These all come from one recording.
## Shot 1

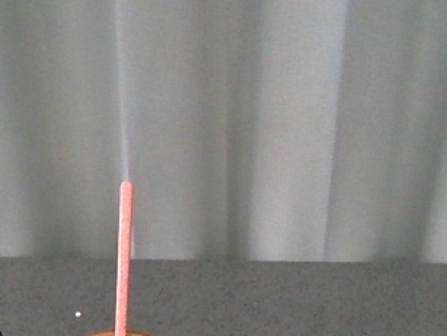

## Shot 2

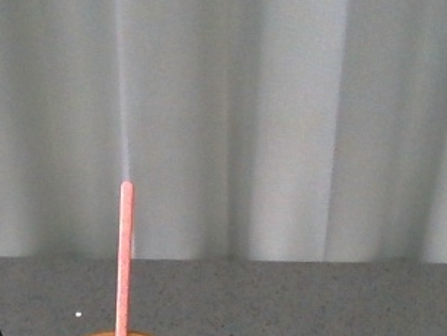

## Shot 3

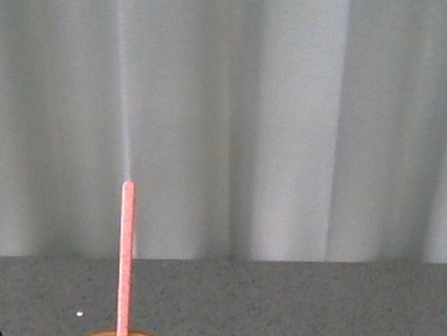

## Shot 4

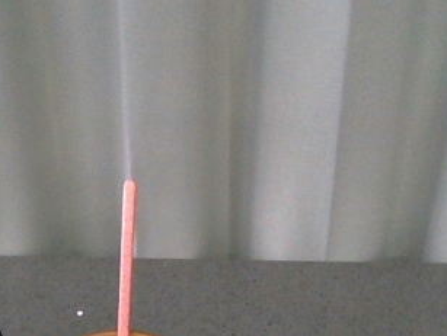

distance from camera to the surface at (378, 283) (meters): 0.602
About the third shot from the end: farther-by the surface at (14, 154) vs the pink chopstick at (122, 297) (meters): 0.257
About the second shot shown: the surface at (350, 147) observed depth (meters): 0.578
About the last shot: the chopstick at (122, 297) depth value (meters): 0.328
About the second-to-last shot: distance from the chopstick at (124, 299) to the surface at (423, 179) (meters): 0.403
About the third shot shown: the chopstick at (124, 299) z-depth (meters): 0.329
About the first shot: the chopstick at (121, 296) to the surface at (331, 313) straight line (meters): 0.288
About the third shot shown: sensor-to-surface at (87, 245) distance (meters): 0.671
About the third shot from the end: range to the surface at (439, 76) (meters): 0.572
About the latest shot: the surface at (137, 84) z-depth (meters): 0.541
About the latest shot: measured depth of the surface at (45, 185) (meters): 0.622
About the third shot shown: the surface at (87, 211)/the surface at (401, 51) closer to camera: surface at (401, 51)
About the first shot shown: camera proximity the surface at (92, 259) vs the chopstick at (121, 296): chopstick at (121, 296)
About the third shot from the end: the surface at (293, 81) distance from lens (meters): 0.556
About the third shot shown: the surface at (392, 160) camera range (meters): 0.602
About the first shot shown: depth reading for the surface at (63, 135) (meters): 0.611
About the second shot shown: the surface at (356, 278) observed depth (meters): 0.611
